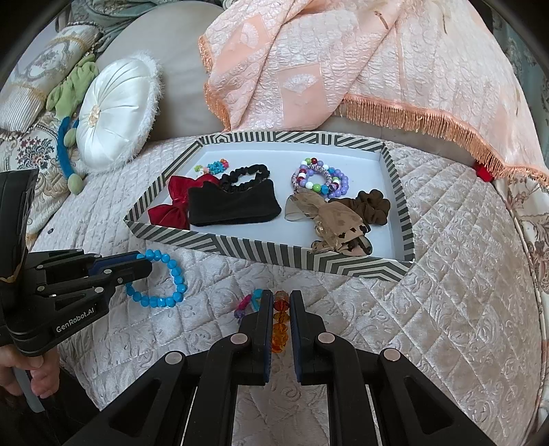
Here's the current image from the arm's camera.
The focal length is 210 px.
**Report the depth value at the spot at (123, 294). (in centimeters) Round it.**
19

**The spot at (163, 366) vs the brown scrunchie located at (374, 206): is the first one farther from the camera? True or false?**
False.

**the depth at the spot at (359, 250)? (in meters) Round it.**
0.15

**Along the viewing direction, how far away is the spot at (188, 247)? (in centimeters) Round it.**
22

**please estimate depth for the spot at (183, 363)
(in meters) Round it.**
0.06

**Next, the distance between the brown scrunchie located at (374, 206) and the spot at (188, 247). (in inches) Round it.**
8

